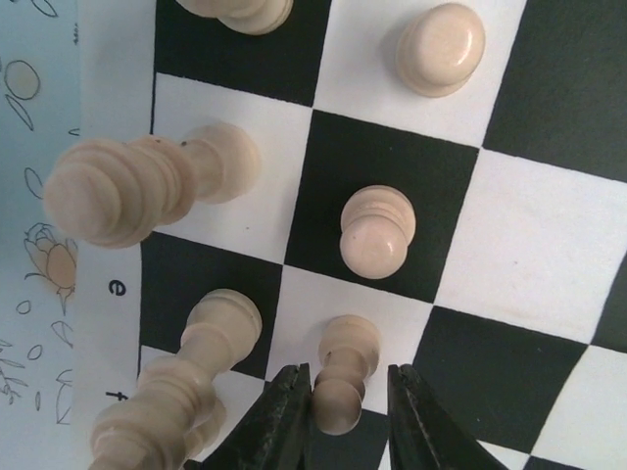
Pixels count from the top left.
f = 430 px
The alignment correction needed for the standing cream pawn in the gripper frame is 0.000 meters to the left and 0.006 meters up.
